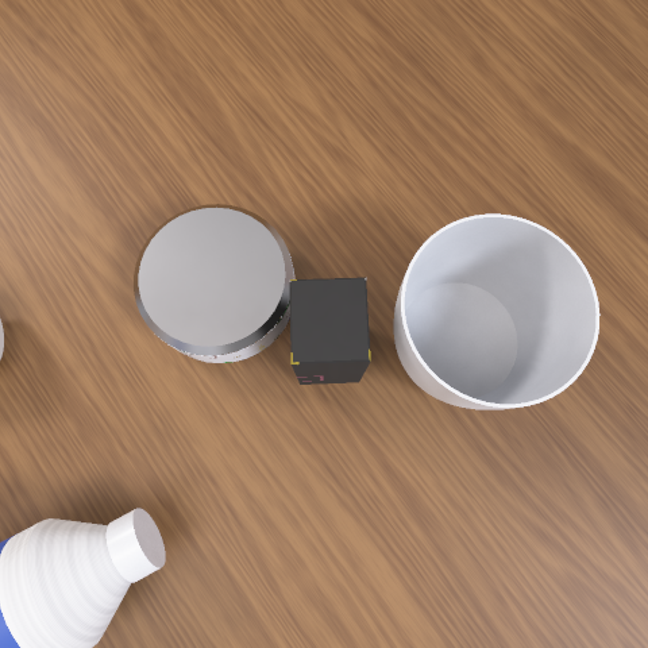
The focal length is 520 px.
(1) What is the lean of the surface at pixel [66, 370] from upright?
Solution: About 90°
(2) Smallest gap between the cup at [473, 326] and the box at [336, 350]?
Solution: About 0.6 inches
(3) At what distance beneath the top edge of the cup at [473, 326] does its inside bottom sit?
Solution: About 2.9 inches
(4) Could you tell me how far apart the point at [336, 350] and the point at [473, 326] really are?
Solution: About 4.5 inches
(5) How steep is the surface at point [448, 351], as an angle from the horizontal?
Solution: About 0°
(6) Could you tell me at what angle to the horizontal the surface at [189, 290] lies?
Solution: About 0°
